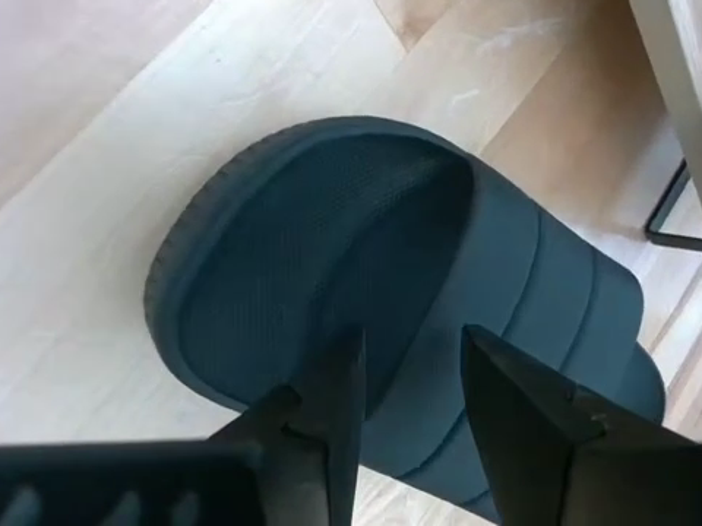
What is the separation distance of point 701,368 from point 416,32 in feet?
1.04

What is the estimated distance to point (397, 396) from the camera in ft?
0.37

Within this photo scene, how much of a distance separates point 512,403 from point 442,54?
122 mm

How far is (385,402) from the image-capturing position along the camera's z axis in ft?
0.36

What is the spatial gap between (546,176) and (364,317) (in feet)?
0.40

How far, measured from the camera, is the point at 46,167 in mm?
109

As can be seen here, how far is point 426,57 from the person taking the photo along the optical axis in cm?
15.3

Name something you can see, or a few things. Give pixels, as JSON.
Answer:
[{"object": "black slide", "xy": [402, 307]}]

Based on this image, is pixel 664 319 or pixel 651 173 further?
pixel 664 319

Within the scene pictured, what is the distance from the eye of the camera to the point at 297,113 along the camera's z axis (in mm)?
135

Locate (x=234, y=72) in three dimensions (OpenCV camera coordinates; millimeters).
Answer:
(-30, -49, 124)

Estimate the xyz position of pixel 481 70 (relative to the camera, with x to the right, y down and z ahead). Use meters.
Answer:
(0.046, -0.068, 0.165)

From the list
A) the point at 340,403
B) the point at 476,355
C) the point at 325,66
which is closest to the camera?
the point at 340,403

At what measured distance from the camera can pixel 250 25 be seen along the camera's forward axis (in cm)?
12.4

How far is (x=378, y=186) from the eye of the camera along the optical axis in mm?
120

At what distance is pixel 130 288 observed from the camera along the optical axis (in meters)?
0.12

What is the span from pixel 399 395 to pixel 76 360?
0.08m

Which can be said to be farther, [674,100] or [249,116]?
[674,100]
